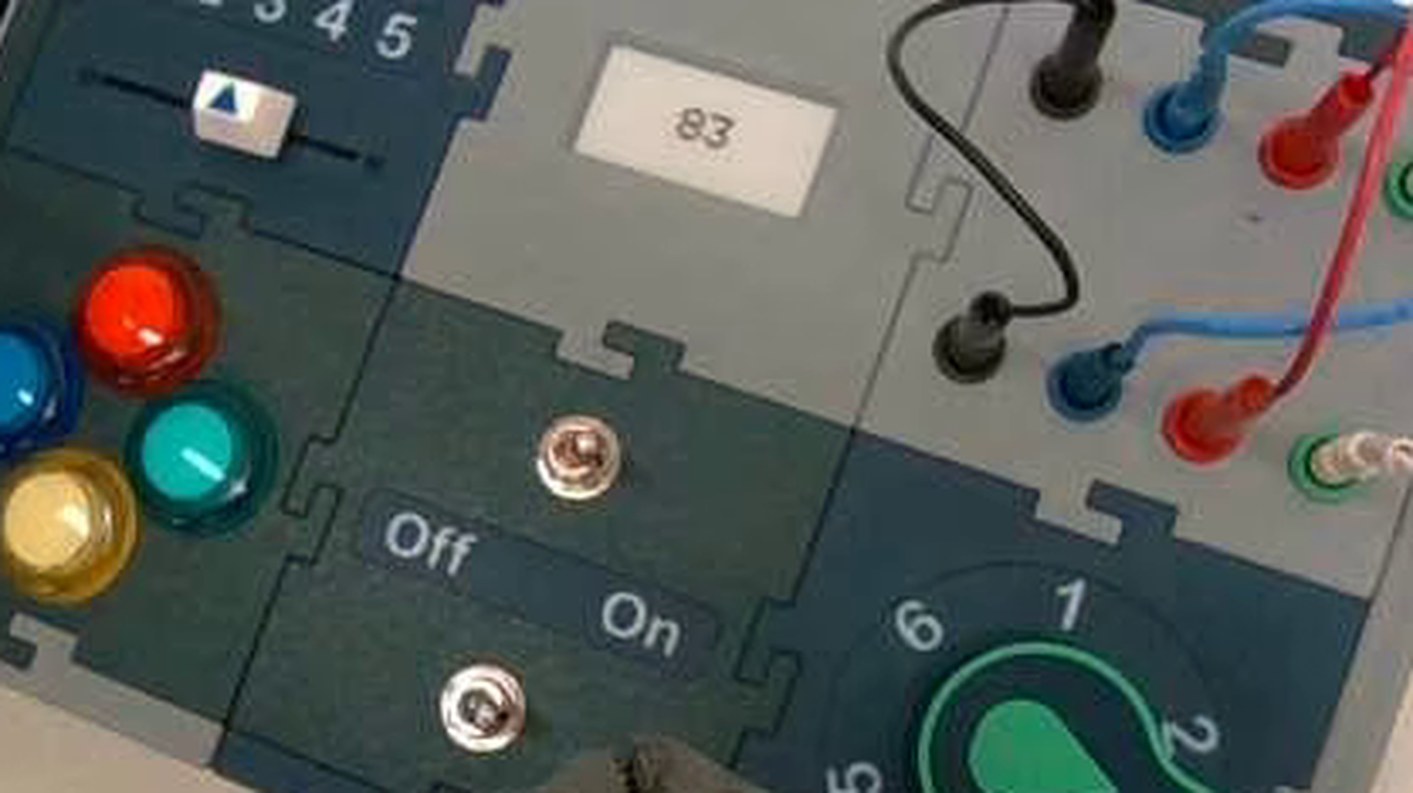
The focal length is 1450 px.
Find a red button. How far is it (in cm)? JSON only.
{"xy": [147, 323], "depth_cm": 30.4}
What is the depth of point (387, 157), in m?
0.310
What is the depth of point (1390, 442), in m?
0.243
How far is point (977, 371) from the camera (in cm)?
28.3
